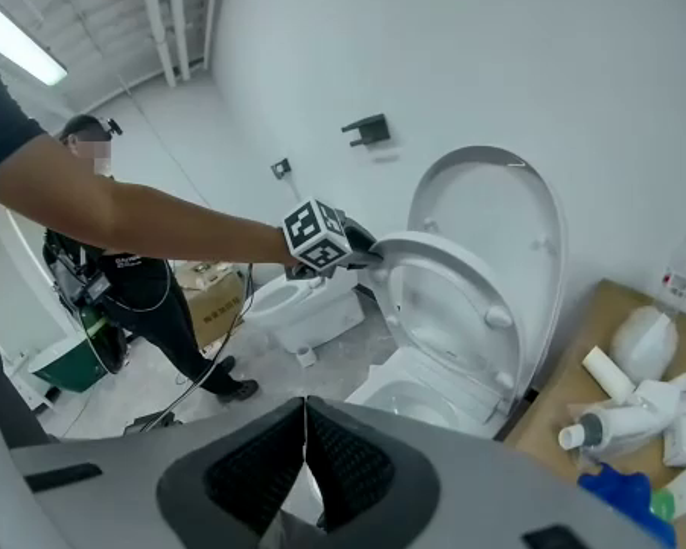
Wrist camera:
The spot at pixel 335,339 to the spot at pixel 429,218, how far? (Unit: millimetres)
1067 mm
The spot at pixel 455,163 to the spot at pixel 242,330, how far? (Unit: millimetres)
1785 mm
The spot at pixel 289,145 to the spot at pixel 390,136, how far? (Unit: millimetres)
928 mm
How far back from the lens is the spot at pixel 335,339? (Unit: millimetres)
1431 mm
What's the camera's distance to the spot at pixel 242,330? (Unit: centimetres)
171.6 cm
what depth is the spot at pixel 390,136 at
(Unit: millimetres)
805 mm
